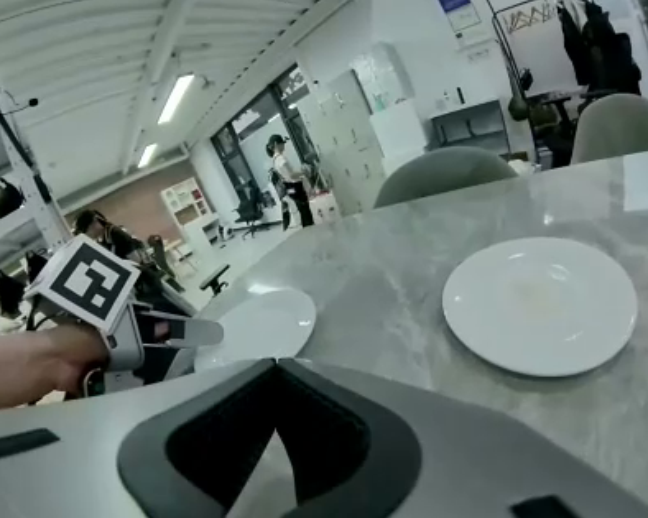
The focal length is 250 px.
The surface at (255, 140) or the surface at (247, 12): which one is nearer the camera?
(a) the surface at (247, 12)
(b) the surface at (255, 140)
-> a
From where this photo was taken, how far away is the surface at (388, 25)?
(a) 8.5 m
(b) 5.3 m
(c) 3.3 m
(d) 2.1 m
-> d
Estimate how far from the lens the surface at (181, 168) is.
(a) 4.1 m
(b) 2.0 m
-> a
What is the range offset of the surface at (183, 130) behind the surface at (280, 453)?
(a) 3.6 m
(b) 6.2 m
-> a
